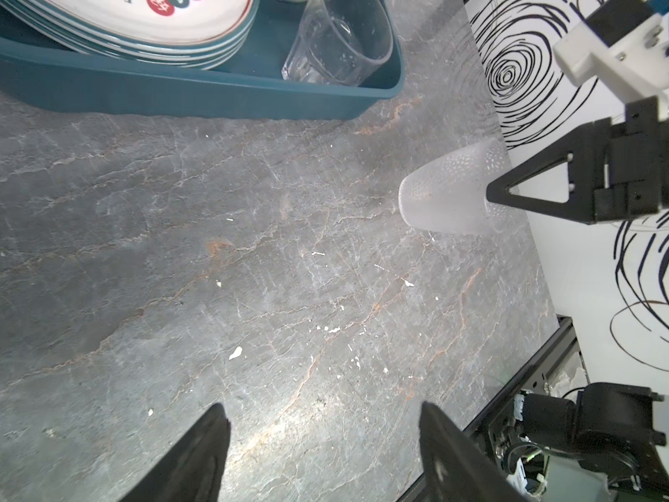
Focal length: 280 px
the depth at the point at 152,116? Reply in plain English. Looking through the camera, the point at 152,116 is about 0.222 metres away.
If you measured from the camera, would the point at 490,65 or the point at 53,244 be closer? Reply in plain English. In the depth comparison of the point at 490,65 and the point at 53,244, the closer one is the point at 53,244.
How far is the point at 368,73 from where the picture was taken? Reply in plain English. The point at 368,73 lies at roughly 0.270 metres from the camera.
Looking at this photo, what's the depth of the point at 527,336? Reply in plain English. In this image, the depth of the point at 527,336 is roughly 0.505 metres.
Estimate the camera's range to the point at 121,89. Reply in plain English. The camera is separated from the point at 121,89 by 0.169 metres.
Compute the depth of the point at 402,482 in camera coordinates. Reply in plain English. The point at 402,482 lies at roughly 0.291 metres from the camera.
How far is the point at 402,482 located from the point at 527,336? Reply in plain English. The point at 402,482 and the point at 527,336 sit about 0.354 metres from each other.
